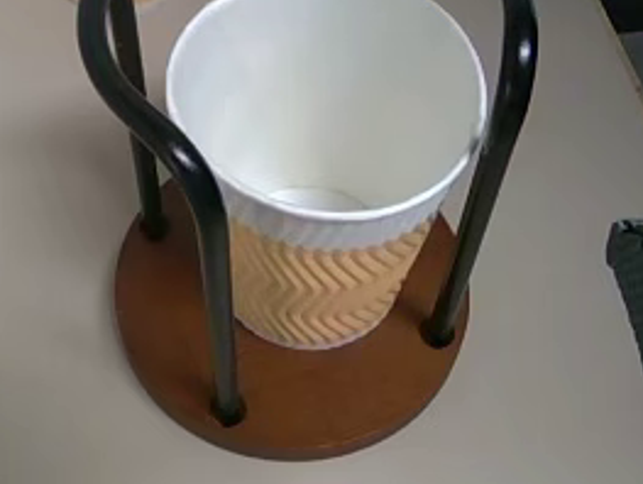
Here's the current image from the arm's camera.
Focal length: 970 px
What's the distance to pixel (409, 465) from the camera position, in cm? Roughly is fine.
It's roughly 28 cm from the lens.
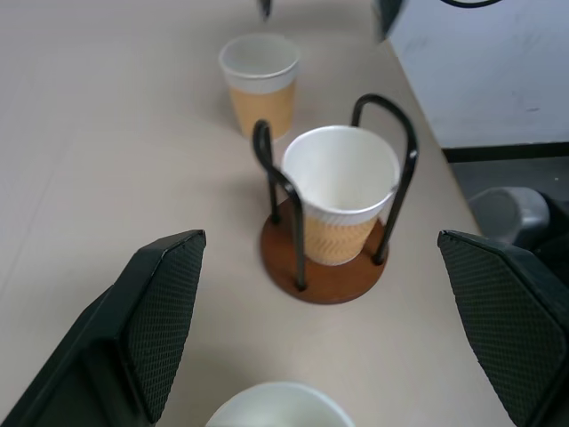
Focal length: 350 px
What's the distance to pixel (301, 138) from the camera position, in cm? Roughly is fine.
It's roughly 24 cm from the lens.
